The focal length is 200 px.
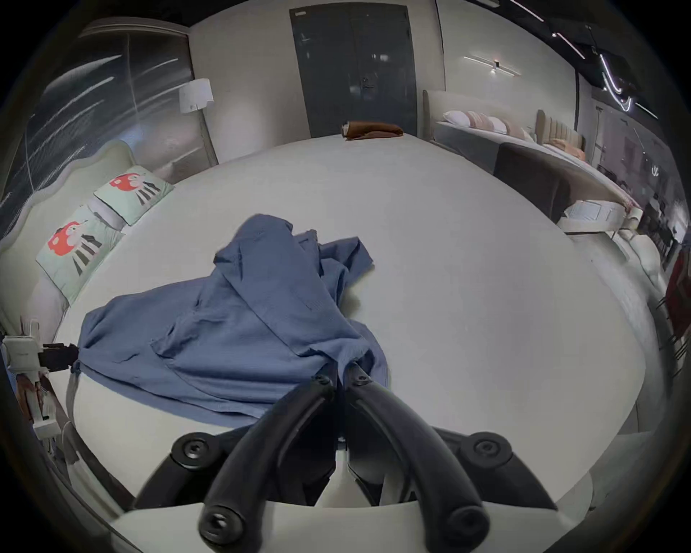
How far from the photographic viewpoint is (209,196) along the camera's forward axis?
1.677 ft

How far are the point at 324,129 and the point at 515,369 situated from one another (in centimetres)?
293.5

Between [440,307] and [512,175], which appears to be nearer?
[440,307]

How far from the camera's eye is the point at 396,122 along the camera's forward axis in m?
2.20

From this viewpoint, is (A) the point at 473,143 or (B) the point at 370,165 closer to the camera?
(B) the point at 370,165

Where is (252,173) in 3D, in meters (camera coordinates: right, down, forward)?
(-0.321, -0.359, 0.602)

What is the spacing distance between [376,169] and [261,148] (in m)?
2.61

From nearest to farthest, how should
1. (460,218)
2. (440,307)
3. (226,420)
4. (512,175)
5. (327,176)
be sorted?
(226,420) → (440,307) → (460,218) → (327,176) → (512,175)

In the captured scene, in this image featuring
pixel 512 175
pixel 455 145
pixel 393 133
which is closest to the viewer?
pixel 393 133

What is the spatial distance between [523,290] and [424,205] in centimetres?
20.0

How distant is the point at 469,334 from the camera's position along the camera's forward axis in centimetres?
15.4

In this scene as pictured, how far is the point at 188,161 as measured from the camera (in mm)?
1636

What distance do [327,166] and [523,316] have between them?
1.791ft

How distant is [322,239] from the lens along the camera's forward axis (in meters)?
0.27

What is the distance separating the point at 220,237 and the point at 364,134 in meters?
0.80

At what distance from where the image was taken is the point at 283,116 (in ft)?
6.58

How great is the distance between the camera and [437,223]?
267 mm

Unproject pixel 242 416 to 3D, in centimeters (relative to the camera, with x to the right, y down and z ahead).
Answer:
(-7.4, 9.9, 11.2)

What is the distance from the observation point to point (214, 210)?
1.340ft

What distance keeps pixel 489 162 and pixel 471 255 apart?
175.1 centimetres

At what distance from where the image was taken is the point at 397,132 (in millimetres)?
794

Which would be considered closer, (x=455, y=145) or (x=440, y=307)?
(x=440, y=307)

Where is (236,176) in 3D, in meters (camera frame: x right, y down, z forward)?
(-0.408, -0.378, 0.635)
